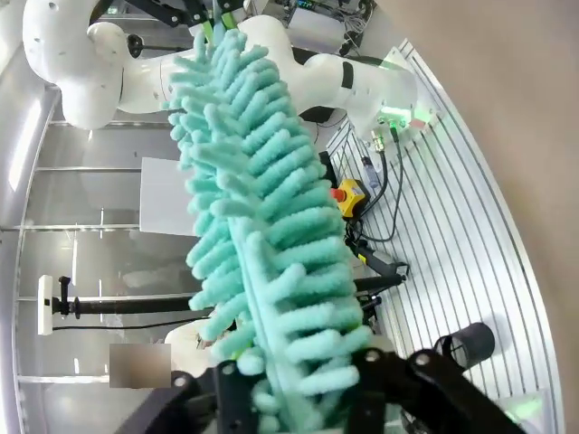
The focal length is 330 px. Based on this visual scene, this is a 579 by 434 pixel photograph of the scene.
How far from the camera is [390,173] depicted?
60.5 cm

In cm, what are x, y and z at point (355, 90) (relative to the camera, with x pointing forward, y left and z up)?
(50.8, -11.7, 22.6)

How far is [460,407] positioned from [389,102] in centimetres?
53.9

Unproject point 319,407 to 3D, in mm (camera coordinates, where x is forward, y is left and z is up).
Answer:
(94, -11, -58)

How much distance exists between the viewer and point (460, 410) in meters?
0.071

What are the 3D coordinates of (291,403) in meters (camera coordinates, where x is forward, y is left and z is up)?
(0.094, -0.002, -0.056)

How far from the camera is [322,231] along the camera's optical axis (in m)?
0.124

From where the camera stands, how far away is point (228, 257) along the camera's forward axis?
13.1 centimetres

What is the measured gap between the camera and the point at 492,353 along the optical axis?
35.8cm

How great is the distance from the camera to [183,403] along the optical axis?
9.2 cm

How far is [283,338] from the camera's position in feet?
0.339

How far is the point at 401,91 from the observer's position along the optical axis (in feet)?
1.678

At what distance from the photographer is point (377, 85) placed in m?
0.509
